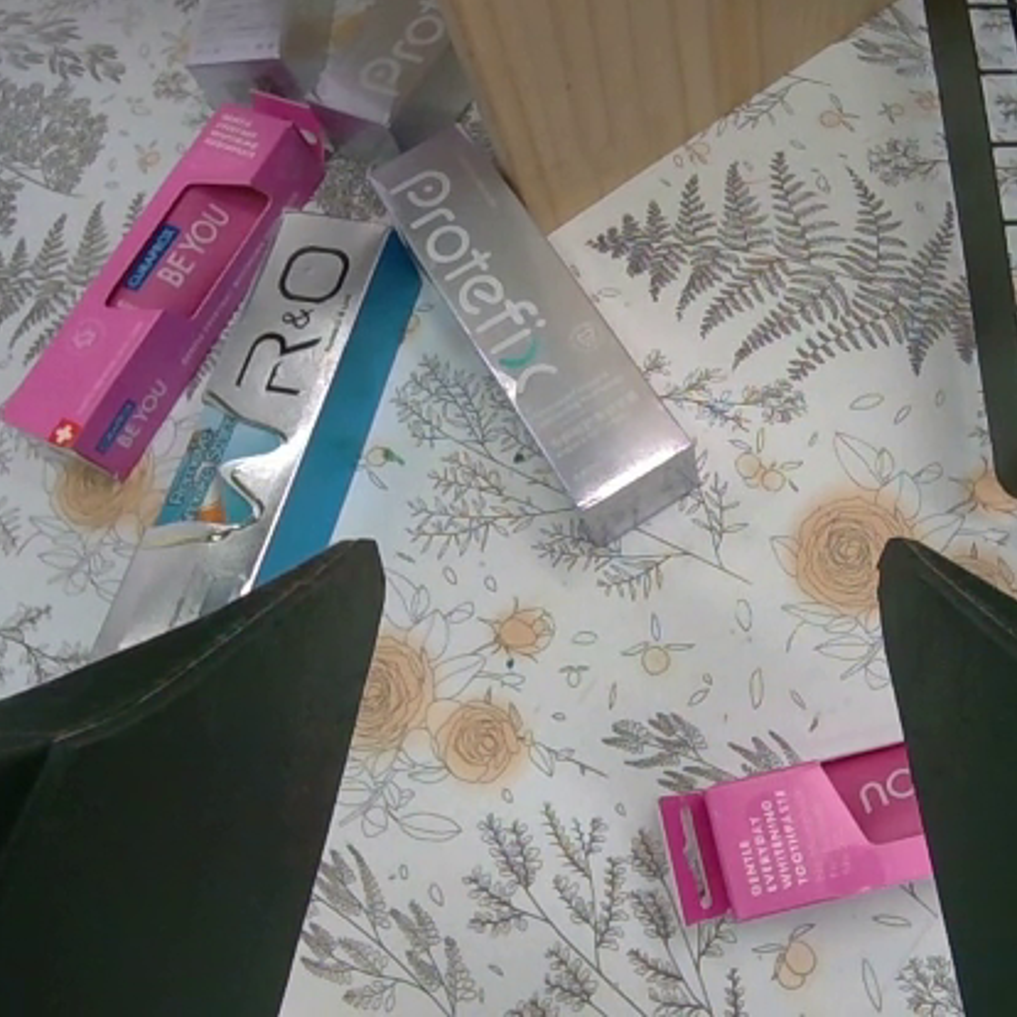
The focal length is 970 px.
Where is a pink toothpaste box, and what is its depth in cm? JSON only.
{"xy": [101, 389], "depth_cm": 35.5}
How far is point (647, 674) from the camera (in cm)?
32.4
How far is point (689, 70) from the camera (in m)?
0.374
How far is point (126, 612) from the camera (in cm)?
31.0
